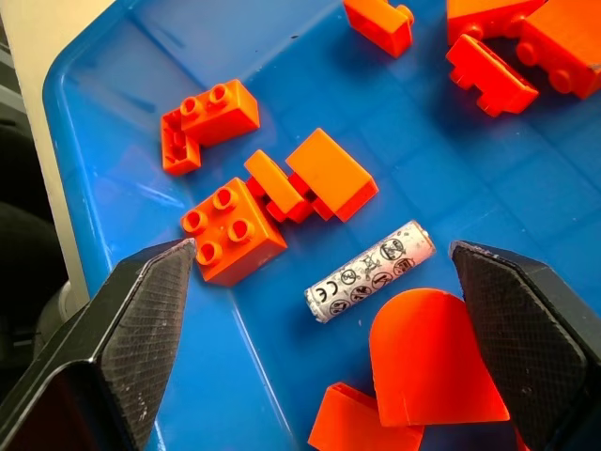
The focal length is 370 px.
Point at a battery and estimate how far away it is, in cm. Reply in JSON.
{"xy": [408, 246], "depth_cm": 12.6}
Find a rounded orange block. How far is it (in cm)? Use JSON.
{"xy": [433, 380], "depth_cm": 9.1}
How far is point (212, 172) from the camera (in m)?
0.184
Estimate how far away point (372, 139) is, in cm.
15.6
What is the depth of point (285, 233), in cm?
15.9
